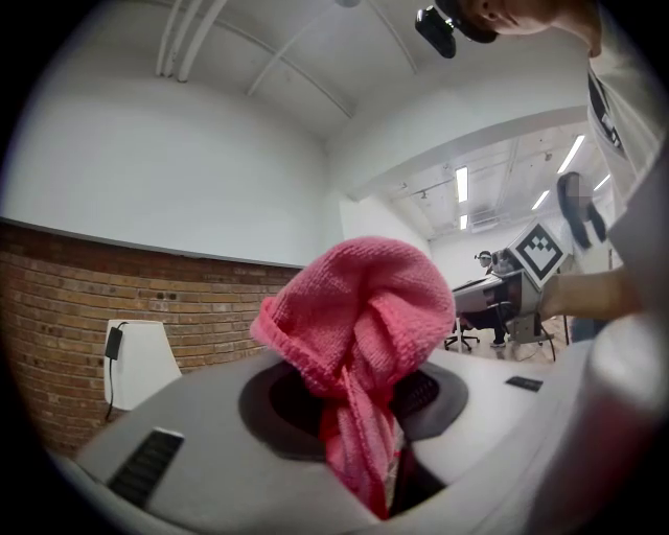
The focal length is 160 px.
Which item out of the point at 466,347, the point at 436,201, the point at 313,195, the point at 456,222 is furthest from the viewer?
the point at 456,222

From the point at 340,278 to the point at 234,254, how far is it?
935mm

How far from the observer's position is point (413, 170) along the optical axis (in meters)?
1.116

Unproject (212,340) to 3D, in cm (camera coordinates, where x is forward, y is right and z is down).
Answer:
(68.3, -72.2, 42.7)

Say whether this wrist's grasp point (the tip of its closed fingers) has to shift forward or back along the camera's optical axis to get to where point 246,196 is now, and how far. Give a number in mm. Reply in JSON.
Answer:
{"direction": "forward", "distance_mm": 778}

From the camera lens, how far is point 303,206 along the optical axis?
1270 millimetres

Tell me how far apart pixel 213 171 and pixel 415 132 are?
1.434 m

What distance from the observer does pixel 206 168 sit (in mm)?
689

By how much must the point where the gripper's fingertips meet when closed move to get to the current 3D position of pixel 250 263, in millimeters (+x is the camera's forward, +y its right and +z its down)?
(855, -620, -54)

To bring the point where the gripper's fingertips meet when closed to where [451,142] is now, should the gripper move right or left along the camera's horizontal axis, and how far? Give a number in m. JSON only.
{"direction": "right", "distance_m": 0.733}

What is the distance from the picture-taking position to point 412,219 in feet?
13.296

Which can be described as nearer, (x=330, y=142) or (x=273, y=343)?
(x=273, y=343)

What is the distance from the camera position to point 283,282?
1.135 metres

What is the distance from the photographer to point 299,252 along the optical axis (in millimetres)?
1153

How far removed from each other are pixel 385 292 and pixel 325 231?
133.0 centimetres

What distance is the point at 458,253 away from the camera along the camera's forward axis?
14.897ft

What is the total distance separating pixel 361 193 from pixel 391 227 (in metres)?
1.552

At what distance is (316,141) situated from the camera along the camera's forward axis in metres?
1.593

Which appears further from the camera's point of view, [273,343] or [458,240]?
[458,240]

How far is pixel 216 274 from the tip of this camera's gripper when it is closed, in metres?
1.010

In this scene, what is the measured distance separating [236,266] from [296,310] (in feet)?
3.419

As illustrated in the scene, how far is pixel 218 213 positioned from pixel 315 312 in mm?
1009

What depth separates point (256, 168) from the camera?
96.8 cm

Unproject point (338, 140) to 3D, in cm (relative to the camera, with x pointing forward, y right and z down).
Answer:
(151.9, -4.5, -140.1)

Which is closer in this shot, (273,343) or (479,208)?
(273,343)

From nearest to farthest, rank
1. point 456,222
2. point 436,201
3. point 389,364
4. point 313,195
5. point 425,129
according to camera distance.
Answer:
point 389,364, point 425,129, point 313,195, point 436,201, point 456,222

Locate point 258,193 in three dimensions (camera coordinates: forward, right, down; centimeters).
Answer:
(96.1, -57.5, -48.4)
